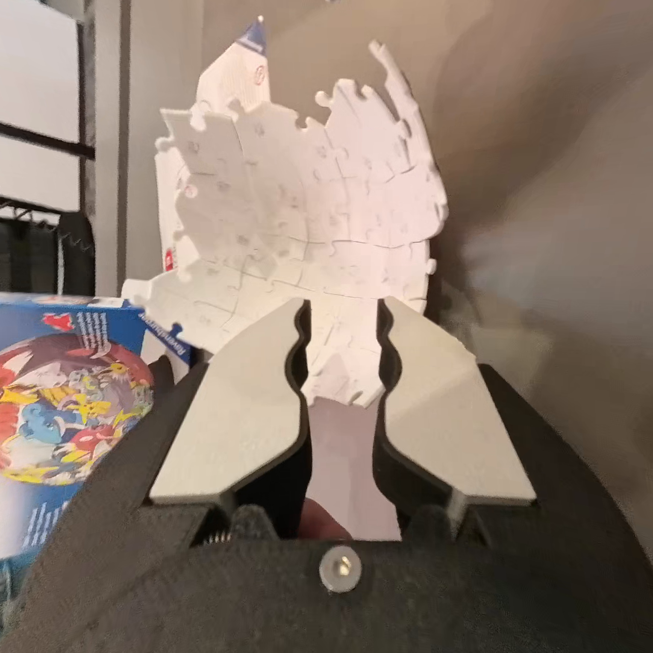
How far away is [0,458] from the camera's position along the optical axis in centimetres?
25.7

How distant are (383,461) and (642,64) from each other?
13.2 centimetres

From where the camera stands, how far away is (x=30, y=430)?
26.2 cm

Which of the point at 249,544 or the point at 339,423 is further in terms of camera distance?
the point at 339,423

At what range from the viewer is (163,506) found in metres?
0.062

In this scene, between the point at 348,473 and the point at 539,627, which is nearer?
the point at 539,627

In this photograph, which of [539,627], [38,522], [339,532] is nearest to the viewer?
[539,627]

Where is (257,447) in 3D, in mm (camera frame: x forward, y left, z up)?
(71, 14, -25)

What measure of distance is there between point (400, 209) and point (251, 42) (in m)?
0.203

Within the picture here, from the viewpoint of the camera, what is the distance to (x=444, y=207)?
0.356 ft

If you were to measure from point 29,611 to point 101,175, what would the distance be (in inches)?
25.86

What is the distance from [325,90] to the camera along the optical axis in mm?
191

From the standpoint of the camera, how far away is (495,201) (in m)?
0.126

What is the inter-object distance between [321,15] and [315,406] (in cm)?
21.8

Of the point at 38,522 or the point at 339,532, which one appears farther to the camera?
the point at 38,522

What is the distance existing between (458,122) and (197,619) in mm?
165

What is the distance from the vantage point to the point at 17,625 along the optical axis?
0.160 feet

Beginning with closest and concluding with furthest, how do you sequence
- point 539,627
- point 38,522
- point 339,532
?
point 539,627
point 339,532
point 38,522

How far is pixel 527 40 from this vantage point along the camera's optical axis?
117mm

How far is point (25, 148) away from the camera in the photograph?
11.393ft

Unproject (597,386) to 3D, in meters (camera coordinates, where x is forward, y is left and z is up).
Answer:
(0.104, -0.086, -0.019)

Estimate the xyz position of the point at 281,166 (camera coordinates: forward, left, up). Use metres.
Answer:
(0.154, 0.019, 0.071)

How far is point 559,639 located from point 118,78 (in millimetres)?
643
